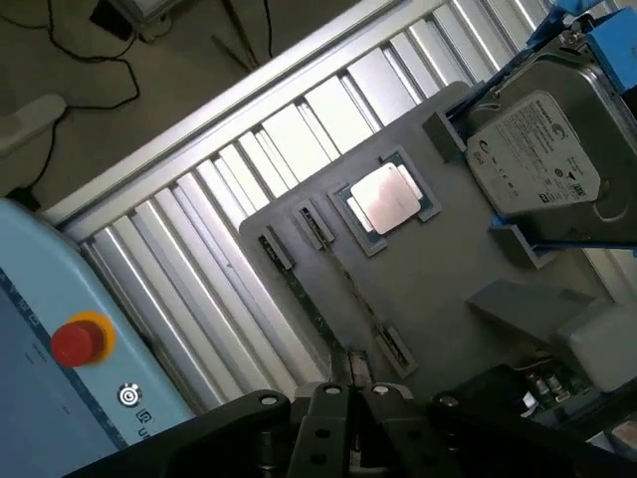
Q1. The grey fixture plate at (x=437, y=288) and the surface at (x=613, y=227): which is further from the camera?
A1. the grey fixture plate at (x=437, y=288)

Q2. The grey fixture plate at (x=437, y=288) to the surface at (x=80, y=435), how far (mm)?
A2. about 284 mm

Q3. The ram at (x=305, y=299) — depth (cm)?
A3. about 29.8 cm

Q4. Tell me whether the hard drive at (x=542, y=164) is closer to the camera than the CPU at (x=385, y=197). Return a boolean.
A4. true

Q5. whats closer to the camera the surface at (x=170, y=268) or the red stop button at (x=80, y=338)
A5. the red stop button at (x=80, y=338)

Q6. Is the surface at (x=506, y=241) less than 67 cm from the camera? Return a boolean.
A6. true

